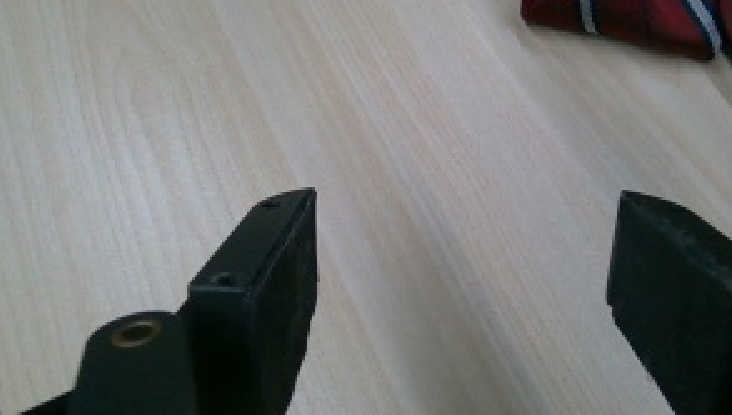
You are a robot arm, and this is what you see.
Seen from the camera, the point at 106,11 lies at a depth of 0.212 m.
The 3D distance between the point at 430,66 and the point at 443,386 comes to 0.106 m.
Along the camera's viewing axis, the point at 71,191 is 0.191 m out.
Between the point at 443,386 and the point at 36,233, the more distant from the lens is the point at 36,233.
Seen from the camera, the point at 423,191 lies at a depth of 0.176 m.
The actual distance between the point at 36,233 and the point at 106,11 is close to 0.087 m.
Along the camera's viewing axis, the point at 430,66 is 0.188 m out.
